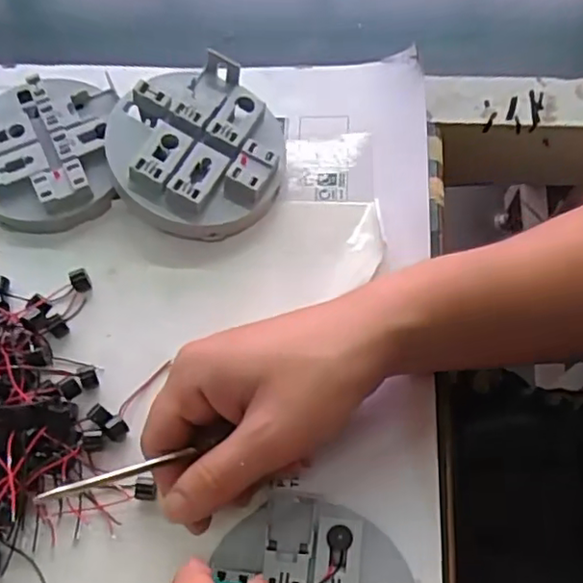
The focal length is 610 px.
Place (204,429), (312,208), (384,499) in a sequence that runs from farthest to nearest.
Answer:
(312,208), (384,499), (204,429)

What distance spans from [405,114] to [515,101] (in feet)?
0.236

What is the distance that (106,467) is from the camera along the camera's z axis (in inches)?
12.12

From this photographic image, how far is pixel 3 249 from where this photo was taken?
1.208 ft

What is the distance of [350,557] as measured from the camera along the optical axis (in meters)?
0.270

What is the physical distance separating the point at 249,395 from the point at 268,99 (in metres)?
0.221

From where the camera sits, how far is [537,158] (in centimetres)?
43.2

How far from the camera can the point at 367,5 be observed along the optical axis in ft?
3.760

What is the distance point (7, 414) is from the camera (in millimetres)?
302

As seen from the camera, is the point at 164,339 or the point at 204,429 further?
the point at 164,339

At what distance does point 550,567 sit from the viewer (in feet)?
1.222

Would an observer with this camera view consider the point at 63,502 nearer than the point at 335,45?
Yes

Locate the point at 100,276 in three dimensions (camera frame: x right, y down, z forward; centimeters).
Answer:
(-11.2, -0.7, 36.2)

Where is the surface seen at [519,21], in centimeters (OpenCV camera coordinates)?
(46.1, -53.4, 133.9)

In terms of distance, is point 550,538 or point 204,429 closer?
point 204,429

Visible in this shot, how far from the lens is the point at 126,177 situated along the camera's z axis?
0.356 m

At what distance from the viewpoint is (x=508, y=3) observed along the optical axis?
1268mm

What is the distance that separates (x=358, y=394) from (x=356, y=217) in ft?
0.474

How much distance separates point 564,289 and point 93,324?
251 mm

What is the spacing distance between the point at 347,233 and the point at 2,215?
20.5cm

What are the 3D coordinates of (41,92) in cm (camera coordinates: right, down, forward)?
(-15.4, -11.9, 39.8)

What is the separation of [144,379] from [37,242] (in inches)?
4.42

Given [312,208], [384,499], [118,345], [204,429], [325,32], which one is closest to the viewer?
[204,429]
